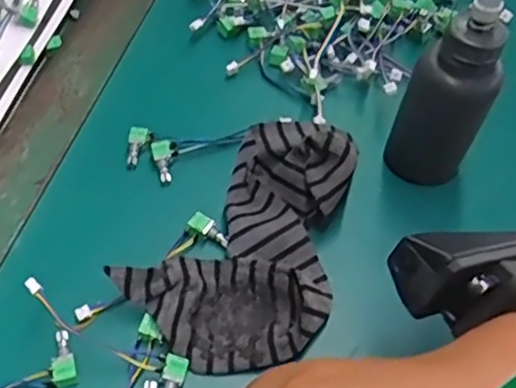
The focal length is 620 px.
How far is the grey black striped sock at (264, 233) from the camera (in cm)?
34.4
